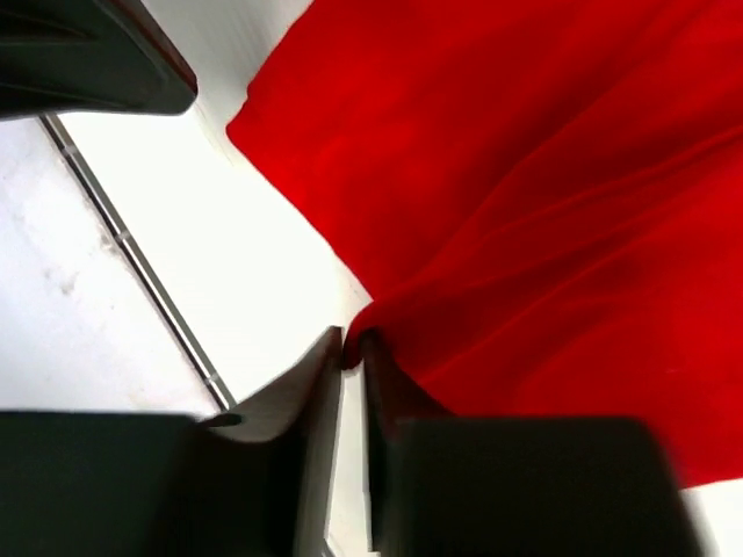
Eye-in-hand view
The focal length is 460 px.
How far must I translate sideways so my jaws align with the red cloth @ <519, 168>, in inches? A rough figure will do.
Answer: right: 2 inches
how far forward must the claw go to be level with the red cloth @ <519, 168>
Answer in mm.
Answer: 33 millimeters
